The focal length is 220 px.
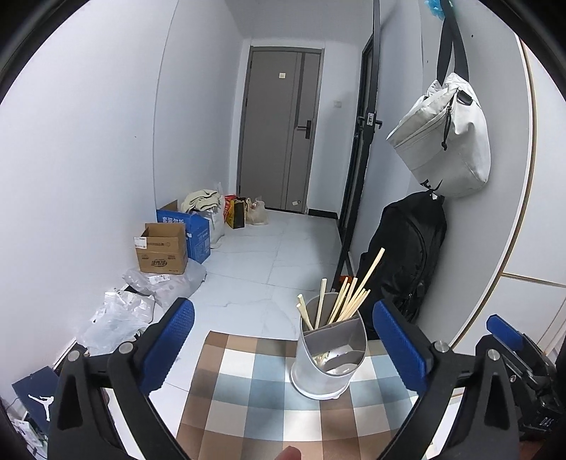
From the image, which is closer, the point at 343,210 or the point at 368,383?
the point at 368,383

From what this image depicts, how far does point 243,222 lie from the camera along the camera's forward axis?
2029 millimetres

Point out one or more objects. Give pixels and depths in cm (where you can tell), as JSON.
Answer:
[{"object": "black backpack", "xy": [403, 254], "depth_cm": 45.1}, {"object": "checked tablecloth", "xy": [248, 389], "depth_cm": 32.7}, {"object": "grey metal utensil holder", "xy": [328, 357]}, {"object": "pale grey bag", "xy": [442, 142], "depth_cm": 28.6}]

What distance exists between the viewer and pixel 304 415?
285 mm

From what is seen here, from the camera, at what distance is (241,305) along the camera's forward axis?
111.6 cm

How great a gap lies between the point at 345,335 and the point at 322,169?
89.62 inches

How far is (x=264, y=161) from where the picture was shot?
95.25 inches

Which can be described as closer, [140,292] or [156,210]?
[140,292]

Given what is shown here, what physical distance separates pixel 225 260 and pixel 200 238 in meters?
0.257

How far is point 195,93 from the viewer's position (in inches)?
50.29

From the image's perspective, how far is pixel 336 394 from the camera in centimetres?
30.9

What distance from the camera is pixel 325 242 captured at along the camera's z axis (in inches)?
76.70

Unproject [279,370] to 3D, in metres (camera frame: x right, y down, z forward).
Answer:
(-0.006, 0.254, 0.376)

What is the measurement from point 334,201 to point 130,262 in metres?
2.187

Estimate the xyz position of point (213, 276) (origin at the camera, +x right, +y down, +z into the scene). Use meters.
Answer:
(-0.428, 0.223, 1.303)

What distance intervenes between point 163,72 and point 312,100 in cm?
165.9

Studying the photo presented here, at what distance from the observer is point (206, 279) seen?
4.170 ft

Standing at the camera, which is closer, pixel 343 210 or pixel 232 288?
pixel 232 288
